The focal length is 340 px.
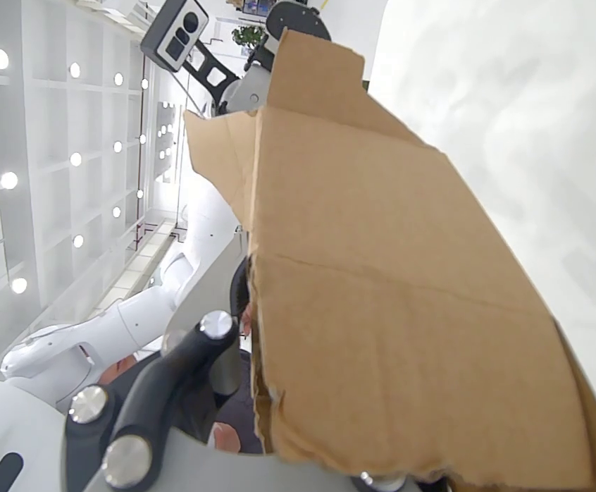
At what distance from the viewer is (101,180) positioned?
5981 millimetres

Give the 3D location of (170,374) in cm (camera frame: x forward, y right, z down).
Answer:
(7.2, -2.8, 2.8)

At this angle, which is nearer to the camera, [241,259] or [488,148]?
[241,259]

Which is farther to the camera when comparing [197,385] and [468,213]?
[468,213]

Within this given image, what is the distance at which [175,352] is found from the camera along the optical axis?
3.09 inches

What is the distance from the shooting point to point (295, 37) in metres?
0.130

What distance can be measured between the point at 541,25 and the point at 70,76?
6494 mm

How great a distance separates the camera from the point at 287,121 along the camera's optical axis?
0.116m

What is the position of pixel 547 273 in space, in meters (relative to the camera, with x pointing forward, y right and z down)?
(0.255, 0.185, 0.020)

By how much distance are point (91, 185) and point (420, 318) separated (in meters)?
6.884

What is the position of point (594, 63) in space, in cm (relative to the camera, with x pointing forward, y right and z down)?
(22.5, 20.6, -12.6)

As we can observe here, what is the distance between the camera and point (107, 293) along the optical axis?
238.80 inches

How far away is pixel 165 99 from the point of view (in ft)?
21.848

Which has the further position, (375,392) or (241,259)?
(241,259)

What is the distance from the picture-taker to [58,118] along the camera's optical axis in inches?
187.86

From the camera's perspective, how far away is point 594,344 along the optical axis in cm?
21.5

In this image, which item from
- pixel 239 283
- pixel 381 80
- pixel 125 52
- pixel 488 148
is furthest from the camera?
pixel 125 52

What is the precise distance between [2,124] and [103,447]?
566.7 cm

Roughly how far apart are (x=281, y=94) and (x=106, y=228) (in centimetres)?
718.8

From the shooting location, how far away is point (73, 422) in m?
0.065

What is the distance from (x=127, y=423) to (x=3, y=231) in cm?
581.4

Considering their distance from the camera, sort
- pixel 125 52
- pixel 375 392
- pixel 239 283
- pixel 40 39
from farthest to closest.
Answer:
1. pixel 125 52
2. pixel 40 39
3. pixel 239 283
4. pixel 375 392

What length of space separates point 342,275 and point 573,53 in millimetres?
294
